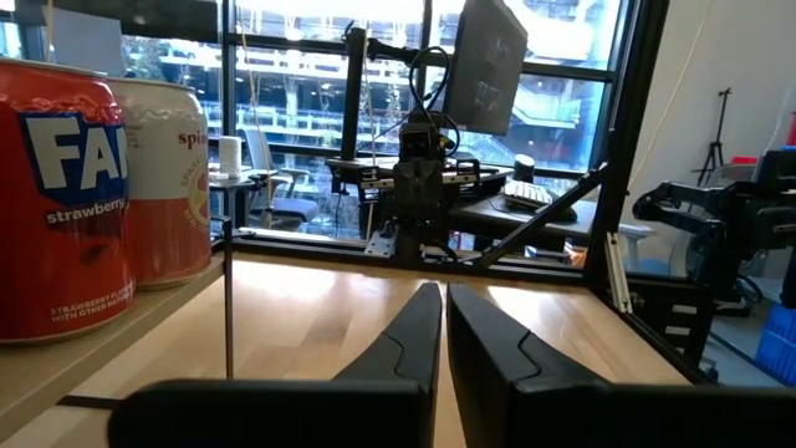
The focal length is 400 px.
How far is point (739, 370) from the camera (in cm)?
231.3
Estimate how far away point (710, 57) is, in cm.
303.5
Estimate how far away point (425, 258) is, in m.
0.801
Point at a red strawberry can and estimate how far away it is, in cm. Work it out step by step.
Location: (56, 199)
Endpoints: (67, 67), (67, 335)
Apparent span = 335 - 67 = 268 px
Actual span ≈ 11.5 cm
Depth = focal length · actual span / apparent span = 400 · 11.5 / 268 = 17.2 cm
